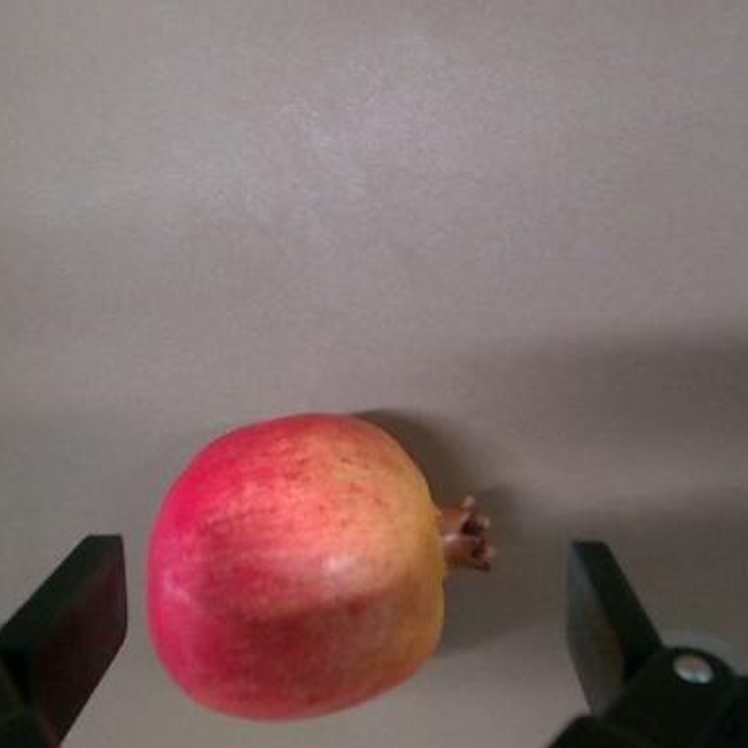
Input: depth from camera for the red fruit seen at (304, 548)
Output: Estimated at 17.1 centimetres.
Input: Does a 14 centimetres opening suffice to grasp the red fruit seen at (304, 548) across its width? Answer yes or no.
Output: yes
